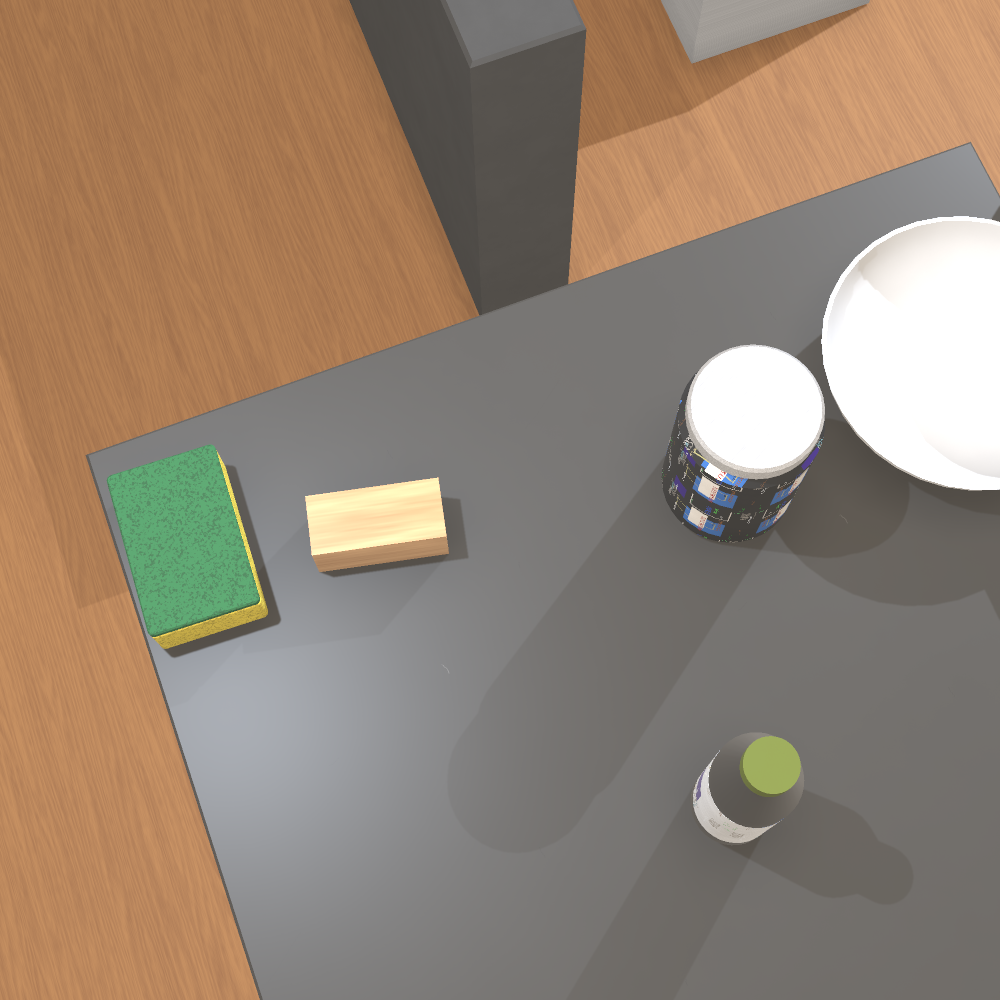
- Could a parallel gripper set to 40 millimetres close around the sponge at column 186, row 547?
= No
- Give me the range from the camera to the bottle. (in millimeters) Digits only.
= 842
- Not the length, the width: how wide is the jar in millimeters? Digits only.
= 83
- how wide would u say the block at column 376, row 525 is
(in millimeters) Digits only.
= 50
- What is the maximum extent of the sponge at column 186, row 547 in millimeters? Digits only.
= 115
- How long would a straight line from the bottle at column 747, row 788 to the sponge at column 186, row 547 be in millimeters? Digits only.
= 380
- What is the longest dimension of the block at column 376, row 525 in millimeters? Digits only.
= 84
